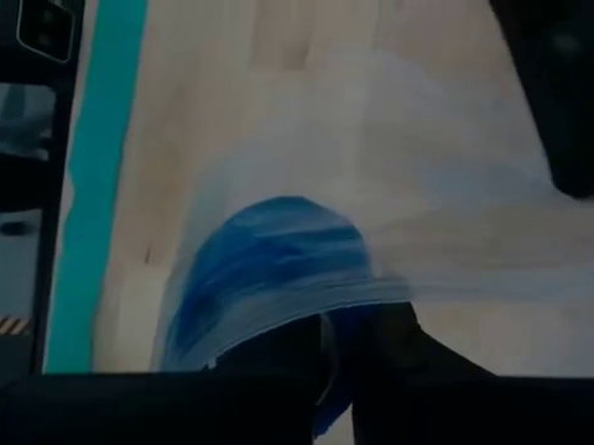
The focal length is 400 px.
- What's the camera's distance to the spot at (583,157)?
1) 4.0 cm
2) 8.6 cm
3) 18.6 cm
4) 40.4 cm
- 2) 8.6 cm
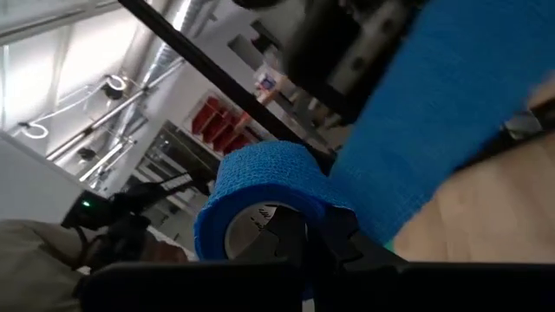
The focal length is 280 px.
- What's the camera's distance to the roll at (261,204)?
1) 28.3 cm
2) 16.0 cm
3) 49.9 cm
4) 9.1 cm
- 4) 9.1 cm
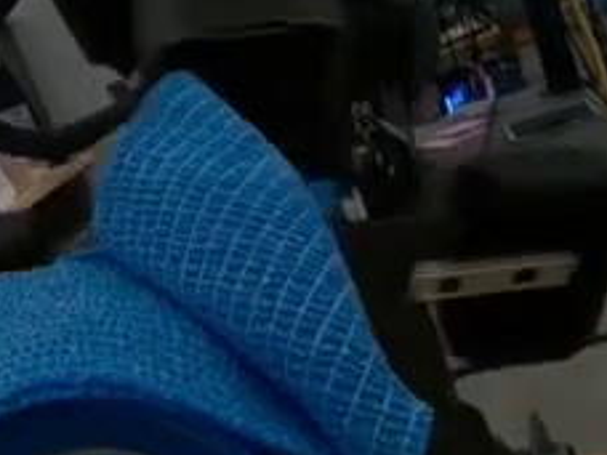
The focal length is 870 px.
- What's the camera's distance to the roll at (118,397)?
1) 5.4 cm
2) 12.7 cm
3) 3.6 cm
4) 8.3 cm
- 4) 8.3 cm
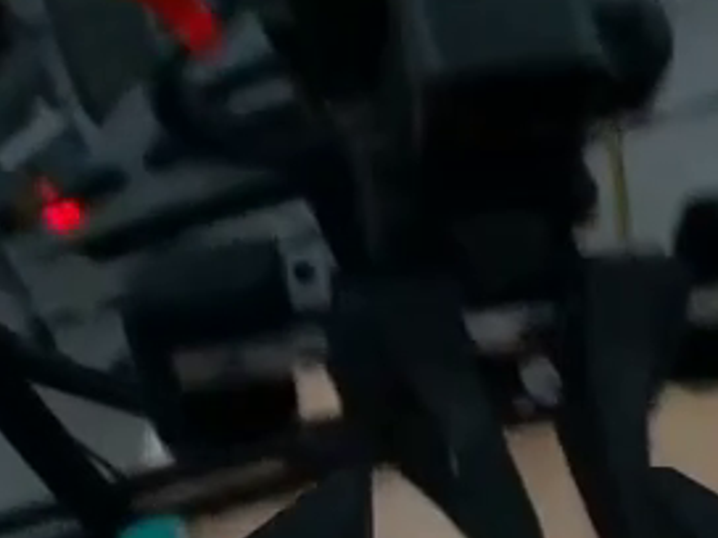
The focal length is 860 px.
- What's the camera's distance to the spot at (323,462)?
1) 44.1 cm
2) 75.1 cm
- 2) 75.1 cm
